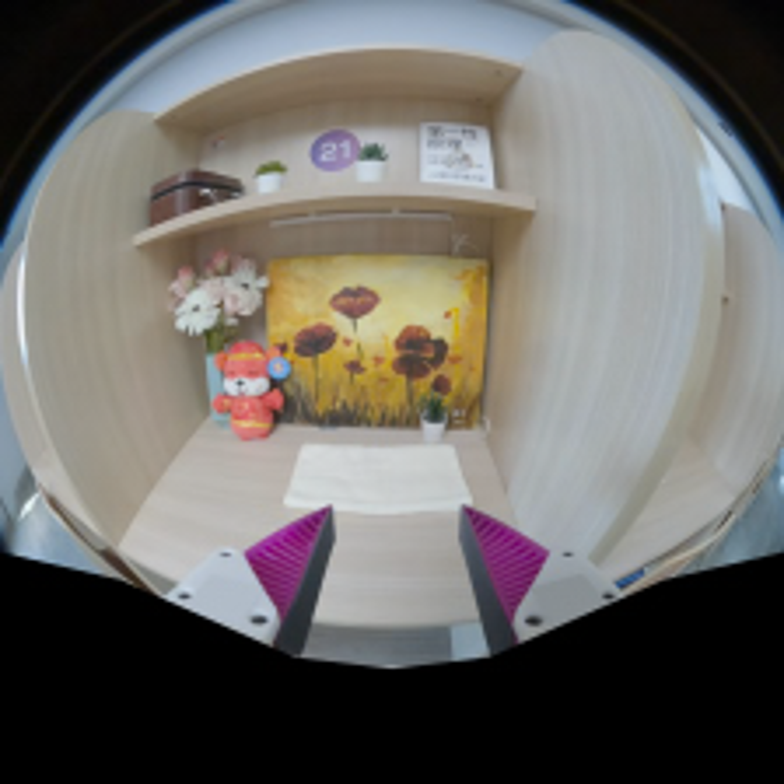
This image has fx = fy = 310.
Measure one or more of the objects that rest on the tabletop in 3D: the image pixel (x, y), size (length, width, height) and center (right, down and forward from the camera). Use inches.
1. cream cloth: [404, 477], [12.9, 6.4, 0.7], [-1.2, 6.3, 22.3] in

